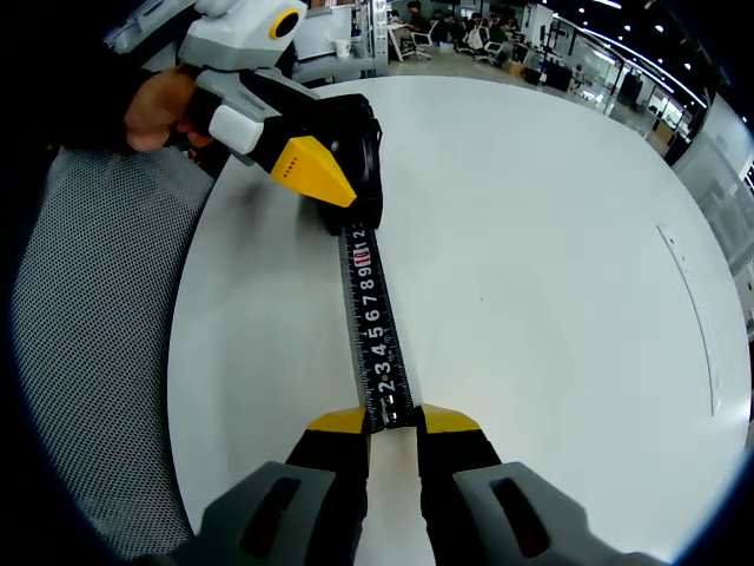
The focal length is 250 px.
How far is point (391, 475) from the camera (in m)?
0.107
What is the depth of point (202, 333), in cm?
14.8
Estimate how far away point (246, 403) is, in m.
0.126
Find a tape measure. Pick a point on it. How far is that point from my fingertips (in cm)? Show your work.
Where the fingertips would meet: pixel (393, 404), depth: about 12.5 cm
Tape measure: pixel (375, 347), depth: about 12.0 cm
Ahead = object depth - fingertip depth = 12.0 - 12.5 = -0.5 cm
Right of the fingertips: about -0.9 cm
Down from the fingertips: about -3.4 cm
Straight-line distance = sqrt(ahead^2 + right^2 + down^2) = sqrt((-0.5)^2 + (-0.9)^2 + (-3.4)^2) = 3.6 cm
